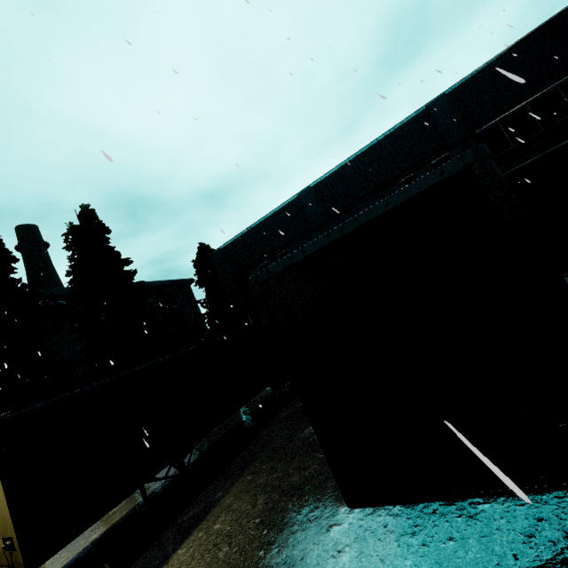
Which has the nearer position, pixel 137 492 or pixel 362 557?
pixel 362 557

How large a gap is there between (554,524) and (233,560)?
4266mm

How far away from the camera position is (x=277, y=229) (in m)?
18.9

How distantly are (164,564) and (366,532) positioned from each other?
383 centimetres

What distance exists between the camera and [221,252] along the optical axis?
20.9 meters

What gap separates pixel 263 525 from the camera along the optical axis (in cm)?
491

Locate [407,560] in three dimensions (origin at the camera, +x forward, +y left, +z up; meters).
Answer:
(3.21, -1.40, -3.13)

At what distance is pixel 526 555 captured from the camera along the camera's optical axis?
9.02 ft

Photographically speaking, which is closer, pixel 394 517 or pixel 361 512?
pixel 394 517

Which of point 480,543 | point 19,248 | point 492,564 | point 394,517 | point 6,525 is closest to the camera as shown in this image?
point 492,564

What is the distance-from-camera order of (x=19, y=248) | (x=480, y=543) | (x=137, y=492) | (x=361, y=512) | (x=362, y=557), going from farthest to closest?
(x=19, y=248) > (x=137, y=492) > (x=361, y=512) > (x=362, y=557) > (x=480, y=543)

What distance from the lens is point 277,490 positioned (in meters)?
5.79

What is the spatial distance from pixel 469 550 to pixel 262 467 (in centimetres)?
512

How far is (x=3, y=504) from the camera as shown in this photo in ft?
15.6

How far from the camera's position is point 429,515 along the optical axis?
366cm

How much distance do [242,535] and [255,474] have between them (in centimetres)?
203

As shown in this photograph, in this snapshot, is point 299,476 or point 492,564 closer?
point 492,564

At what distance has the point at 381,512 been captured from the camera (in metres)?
4.05

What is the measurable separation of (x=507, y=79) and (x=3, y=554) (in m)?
22.3

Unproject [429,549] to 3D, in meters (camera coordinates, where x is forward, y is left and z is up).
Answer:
(3.22, -1.65, -3.01)

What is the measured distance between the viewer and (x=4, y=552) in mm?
4781

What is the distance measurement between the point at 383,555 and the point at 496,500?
1520 millimetres

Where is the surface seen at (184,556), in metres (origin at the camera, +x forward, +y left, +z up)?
(5.03, 1.77, -4.83)
